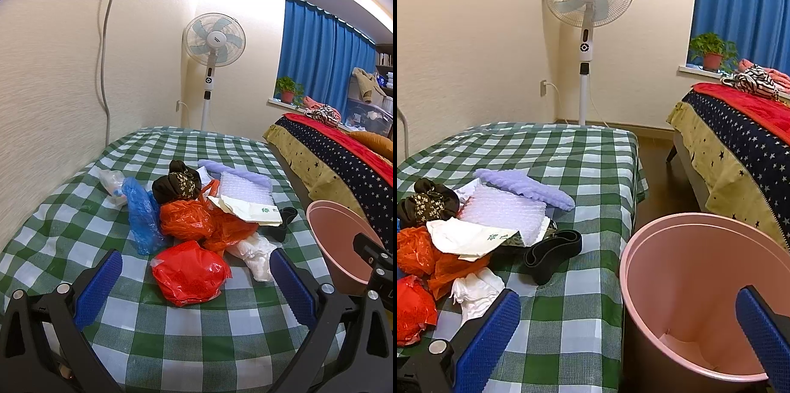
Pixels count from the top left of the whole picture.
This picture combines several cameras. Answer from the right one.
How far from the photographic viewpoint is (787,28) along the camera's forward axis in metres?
1.511

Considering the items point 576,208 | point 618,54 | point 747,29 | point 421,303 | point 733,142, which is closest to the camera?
point 421,303

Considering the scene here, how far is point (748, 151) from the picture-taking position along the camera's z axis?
45.1 centimetres

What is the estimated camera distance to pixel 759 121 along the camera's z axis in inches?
17.38

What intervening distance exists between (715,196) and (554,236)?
419mm

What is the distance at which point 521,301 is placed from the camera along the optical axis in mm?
218

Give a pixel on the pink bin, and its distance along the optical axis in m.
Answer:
(718, 281), 0.374 m

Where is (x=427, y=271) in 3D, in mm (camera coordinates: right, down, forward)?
(-166, 68, 215)

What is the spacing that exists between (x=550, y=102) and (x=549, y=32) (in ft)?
1.417

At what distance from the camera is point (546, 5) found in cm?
108.7

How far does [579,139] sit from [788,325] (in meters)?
0.553

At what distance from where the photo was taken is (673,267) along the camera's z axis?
0.376m

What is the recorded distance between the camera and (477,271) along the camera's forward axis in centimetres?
22.1

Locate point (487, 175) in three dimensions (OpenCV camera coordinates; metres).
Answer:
(-0.145, -0.031, 0.340)

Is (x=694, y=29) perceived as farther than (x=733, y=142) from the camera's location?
Yes

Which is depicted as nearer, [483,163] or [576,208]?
[576,208]

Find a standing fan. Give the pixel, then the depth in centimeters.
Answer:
[587, 22], 116.8 centimeters

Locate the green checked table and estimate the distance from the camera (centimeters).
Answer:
(559, 350), 17.6 centimeters

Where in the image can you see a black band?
[553, 255]

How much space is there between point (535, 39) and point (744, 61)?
5.215ft

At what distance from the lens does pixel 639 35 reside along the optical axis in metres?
1.350

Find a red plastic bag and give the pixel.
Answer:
(402, 310)
